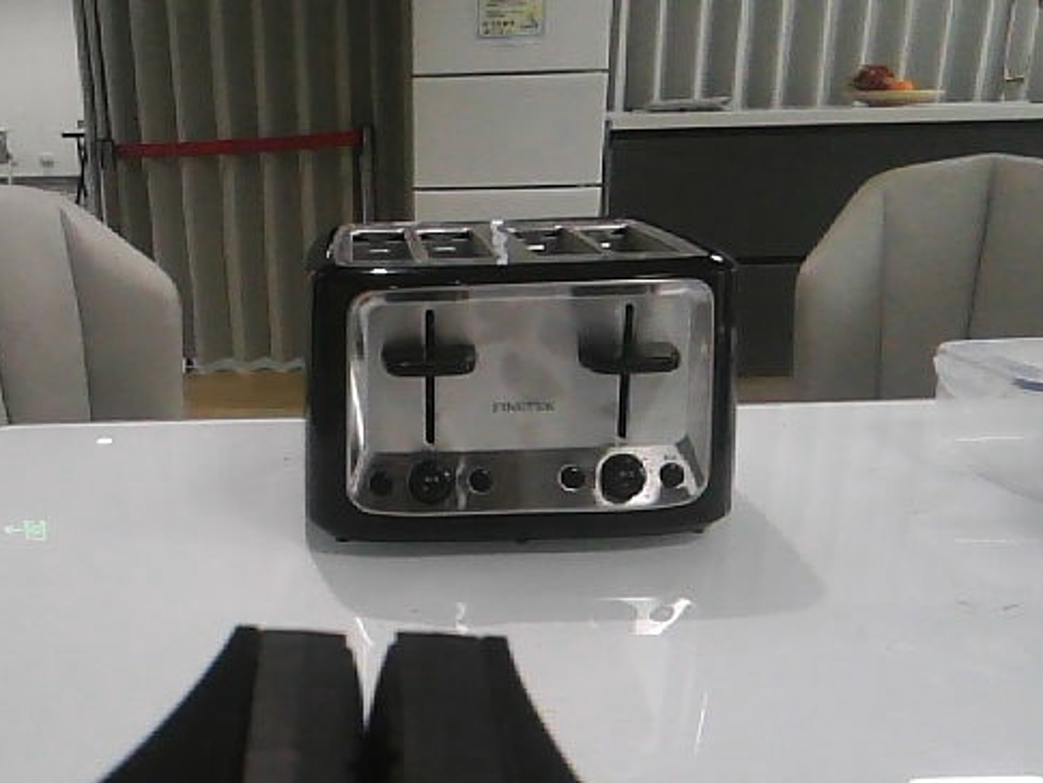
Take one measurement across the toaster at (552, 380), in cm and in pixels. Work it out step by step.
True size ≈ 25.0 cm
Endpoints: (308, 380), (732, 380)
Size in the image = 732 − 308 = 424 px
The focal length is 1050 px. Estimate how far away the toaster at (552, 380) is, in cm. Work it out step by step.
Depth = focal length × true size ÷ size in the image = 1050 × 25.0 ÷ 424 = 61.9 cm
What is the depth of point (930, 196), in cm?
168.4
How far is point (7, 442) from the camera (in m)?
0.891
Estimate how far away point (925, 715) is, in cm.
47.1
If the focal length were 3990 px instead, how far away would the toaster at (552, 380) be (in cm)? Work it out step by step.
Depth = focal length × true size ÷ size in the image = 3990 × 25.0 ÷ 424 = 235.3 cm
